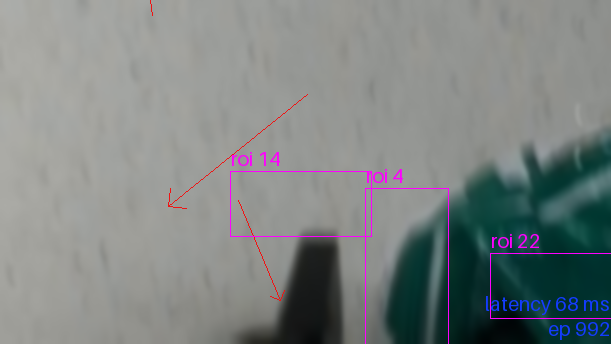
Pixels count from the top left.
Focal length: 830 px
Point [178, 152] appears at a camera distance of 0.22 m.
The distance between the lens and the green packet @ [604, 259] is 0.16 m.
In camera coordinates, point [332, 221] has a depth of 0.23 m.
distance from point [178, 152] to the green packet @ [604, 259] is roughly 0.12 m
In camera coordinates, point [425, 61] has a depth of 0.22 m.
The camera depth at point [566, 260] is 0.16 m.
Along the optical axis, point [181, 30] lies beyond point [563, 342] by 0.06 m.
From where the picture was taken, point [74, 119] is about 0.22 m away.
